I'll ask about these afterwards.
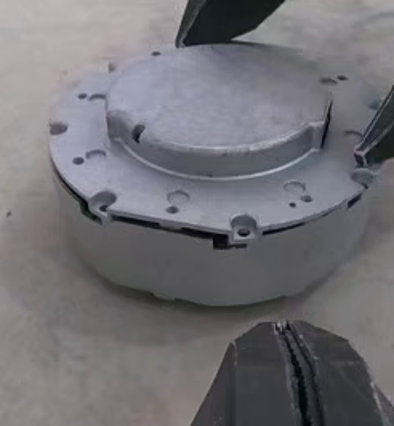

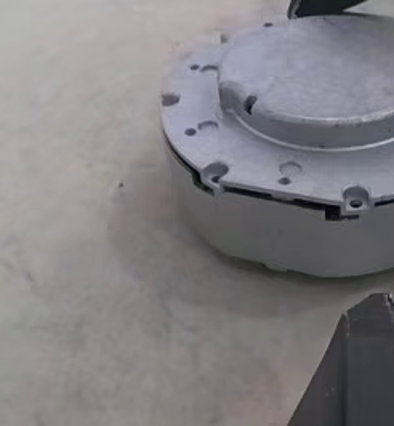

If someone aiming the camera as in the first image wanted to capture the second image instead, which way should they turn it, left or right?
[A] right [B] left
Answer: [B]
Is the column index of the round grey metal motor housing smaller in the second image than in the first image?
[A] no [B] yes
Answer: [A]
